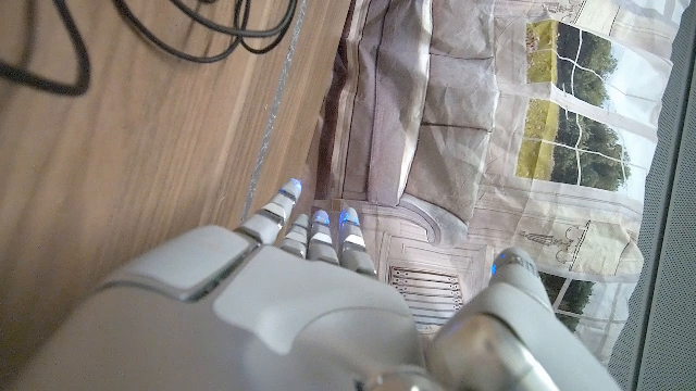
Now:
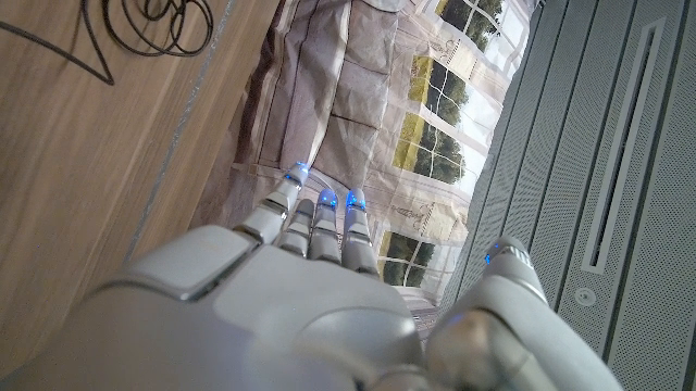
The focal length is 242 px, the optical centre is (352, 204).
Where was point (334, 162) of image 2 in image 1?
[430, 182]
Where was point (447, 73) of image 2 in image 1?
[581, 35]
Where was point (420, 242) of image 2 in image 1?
[568, 280]
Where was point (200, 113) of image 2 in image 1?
[279, 149]
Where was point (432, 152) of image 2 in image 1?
[575, 149]
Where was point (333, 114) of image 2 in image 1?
[425, 123]
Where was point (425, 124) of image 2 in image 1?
[561, 111]
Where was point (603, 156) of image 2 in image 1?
out of view
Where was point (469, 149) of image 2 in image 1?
[629, 135]
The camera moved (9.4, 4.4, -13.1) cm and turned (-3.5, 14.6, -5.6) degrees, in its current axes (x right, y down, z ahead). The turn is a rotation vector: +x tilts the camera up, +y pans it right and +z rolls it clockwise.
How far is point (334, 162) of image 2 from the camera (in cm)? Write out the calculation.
In image 1: (430, 182)
Lens distortion: small
With the camera's turn undone = (430, 182) rotated by (3.5, -14.6, 5.6) degrees = (369, 173)
Shift in x = 369 - 334 = 35 px
Pixels from centre = 369 - 352 = 17 px
Depth = (focal length * move right - pixels from centre * move ahead) / shift = (242 * 9.4 - 17 * (-13.1)) / 35 = (2274.8 - (-222.7)) / 35 = 2497.5 / 35 = 71.4 cm
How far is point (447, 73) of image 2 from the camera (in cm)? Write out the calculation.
In image 1: (581, 35)
Lens distortion: small, but non-square pixels can throw off triangulation
Depth by eye: about 77.2 cm
